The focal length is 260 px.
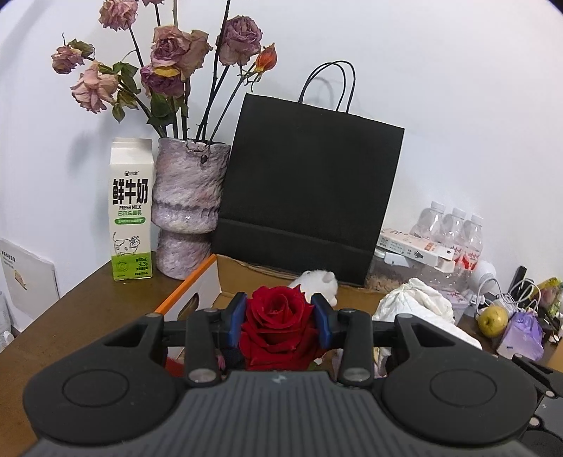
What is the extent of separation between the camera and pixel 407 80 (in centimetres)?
41.8

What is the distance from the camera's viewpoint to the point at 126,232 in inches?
14.48

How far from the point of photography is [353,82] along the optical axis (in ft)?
1.408

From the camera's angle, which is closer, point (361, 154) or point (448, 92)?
point (361, 154)

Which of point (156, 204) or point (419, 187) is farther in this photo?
point (419, 187)

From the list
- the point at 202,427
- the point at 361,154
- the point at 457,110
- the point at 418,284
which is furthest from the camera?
the point at 457,110

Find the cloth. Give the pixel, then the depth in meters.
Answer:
[419, 306], 0.145 meters

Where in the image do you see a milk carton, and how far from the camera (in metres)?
(131, 211), 0.362 metres

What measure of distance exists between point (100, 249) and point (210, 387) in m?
0.664

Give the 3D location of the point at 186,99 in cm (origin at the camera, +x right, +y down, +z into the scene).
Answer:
(-13.3, -19.2, 32.1)

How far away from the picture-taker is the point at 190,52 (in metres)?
0.252

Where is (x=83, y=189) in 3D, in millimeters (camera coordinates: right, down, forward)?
(-485, -112, 510)

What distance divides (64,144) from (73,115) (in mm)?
79

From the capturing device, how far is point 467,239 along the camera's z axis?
18.91 inches

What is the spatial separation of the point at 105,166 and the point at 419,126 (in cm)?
69.0

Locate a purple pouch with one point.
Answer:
[521,334]

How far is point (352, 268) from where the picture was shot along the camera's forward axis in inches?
16.17

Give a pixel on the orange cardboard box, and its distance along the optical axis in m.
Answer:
(197, 285), 0.334 m

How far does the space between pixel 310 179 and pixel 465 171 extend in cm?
38.1

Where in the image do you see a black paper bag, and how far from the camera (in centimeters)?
(310, 197), 39.0 centimeters

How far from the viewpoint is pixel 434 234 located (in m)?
0.489

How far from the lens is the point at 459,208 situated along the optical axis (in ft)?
1.524
